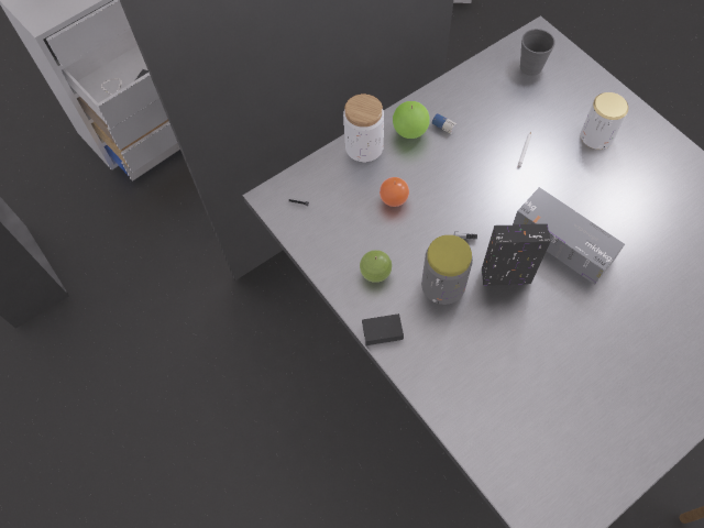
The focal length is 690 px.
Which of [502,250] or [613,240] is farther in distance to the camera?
[613,240]

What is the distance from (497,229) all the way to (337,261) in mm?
343

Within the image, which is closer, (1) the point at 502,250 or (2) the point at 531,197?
(1) the point at 502,250

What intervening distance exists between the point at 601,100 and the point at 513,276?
0.436 metres

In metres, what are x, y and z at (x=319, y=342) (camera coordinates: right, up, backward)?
(-0.106, -0.261, -2.298)

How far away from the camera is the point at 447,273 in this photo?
4.047 ft

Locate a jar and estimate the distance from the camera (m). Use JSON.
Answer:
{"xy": [447, 268], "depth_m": 1.236}

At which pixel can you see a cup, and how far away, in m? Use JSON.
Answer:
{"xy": [536, 44], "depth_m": 1.600}

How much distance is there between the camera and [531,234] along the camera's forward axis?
4.000 ft

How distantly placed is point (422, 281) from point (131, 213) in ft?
5.090

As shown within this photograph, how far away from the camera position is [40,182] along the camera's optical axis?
8.620ft

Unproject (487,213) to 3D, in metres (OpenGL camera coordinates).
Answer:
(0.286, 0.105, -1.443)

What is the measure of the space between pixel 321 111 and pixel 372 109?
61.4 centimetres

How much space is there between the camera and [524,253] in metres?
1.249

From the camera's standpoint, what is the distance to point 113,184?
261.4 centimetres

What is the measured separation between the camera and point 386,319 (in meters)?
1.315

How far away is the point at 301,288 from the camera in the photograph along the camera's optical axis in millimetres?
2391

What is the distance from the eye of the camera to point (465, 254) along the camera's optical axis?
124.8 cm

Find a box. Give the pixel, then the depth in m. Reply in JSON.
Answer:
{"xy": [515, 253], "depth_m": 1.249}

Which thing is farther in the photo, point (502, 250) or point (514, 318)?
point (514, 318)
